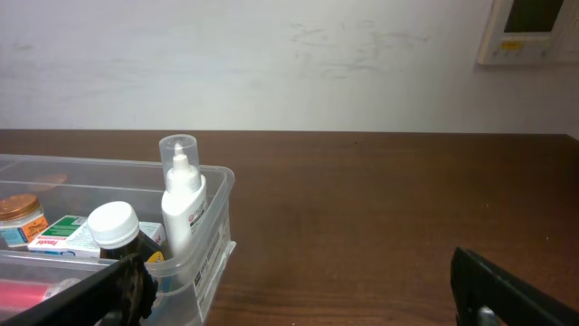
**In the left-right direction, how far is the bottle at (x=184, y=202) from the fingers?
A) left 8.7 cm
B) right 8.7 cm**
A

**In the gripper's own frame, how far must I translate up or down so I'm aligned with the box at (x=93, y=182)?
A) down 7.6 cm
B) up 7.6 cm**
A

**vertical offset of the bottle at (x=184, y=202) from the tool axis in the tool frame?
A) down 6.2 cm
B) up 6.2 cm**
A

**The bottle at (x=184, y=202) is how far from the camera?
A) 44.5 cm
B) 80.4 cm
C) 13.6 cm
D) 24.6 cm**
D

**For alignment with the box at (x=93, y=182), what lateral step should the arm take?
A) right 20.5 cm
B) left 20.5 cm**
B

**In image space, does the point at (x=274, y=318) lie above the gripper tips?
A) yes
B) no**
B

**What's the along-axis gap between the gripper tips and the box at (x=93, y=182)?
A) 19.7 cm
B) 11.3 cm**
A

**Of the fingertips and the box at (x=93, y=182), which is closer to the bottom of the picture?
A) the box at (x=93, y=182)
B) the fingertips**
B

